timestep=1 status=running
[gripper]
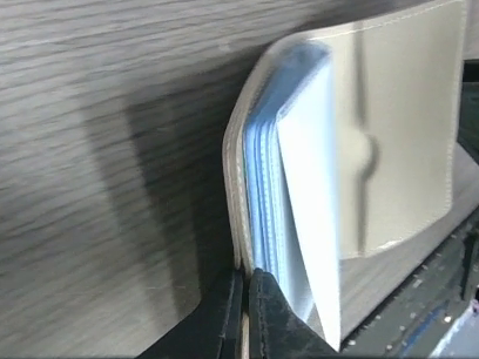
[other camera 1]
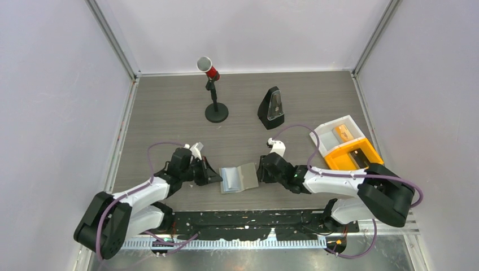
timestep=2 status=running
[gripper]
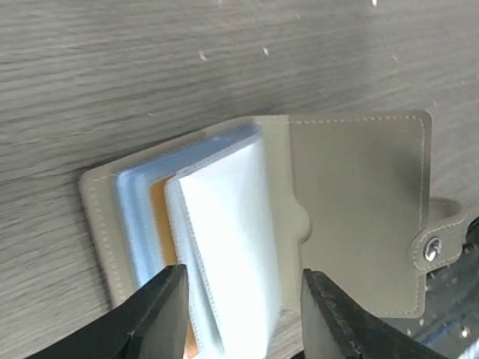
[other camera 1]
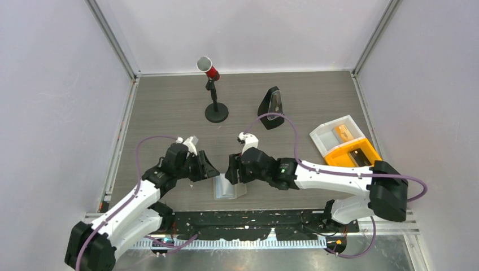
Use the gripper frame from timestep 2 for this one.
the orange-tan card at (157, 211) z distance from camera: 0.190 m.
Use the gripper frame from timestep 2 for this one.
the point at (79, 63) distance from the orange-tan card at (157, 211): 0.059 m.
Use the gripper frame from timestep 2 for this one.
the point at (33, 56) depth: 0.168 m.
